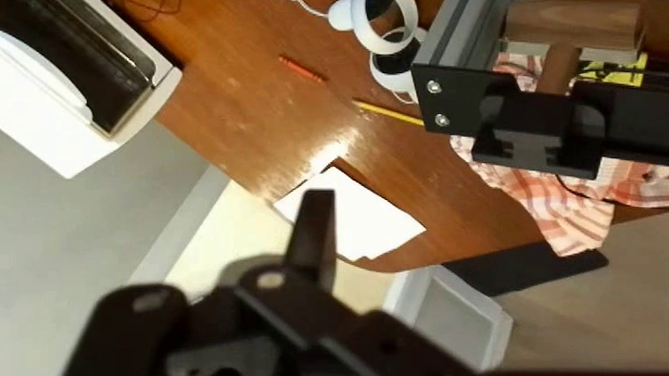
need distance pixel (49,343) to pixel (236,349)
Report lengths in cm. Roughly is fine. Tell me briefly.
The distance from pixel (49,343) to pixel (236,349) is 239 cm.
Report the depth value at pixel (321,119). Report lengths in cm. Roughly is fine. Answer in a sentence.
From the look of it, pixel (321,119) is 115 cm from the camera.
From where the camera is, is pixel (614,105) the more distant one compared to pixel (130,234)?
No.
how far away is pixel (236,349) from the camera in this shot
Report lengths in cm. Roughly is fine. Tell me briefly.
The z-distance from the camera to pixel (236,349) is 12 cm.
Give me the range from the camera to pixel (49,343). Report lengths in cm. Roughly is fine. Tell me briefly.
The picture puts pixel (49,343) at a depth of 228 cm.
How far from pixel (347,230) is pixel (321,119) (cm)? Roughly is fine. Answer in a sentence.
Taking depth into account, pixel (321,119) and pixel (347,230) are 34 cm apart.
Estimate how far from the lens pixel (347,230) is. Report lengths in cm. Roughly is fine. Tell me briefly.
The camera depth at pixel (347,230) is 141 cm.
